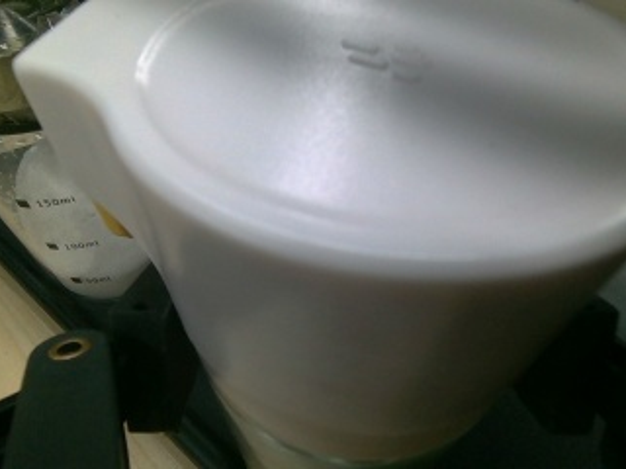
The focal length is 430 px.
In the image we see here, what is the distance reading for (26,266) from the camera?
145 millimetres

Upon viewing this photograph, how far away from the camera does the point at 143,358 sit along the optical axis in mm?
70

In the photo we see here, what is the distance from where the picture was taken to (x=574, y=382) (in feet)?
0.23

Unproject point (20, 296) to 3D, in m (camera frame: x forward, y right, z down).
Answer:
(0.155, -0.109, 0.023)

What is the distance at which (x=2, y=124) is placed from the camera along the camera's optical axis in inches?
3.08

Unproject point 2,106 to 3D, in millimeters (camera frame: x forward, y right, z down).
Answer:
(75, -56, -23)

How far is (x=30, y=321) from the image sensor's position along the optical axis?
14.8 cm

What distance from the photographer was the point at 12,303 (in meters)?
0.15

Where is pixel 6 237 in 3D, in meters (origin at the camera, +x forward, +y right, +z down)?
(0.154, -0.114, 0.001)

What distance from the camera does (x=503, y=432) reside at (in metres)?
0.11

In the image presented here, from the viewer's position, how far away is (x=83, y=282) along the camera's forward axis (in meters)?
0.13

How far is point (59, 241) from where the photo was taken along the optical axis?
0.11 meters
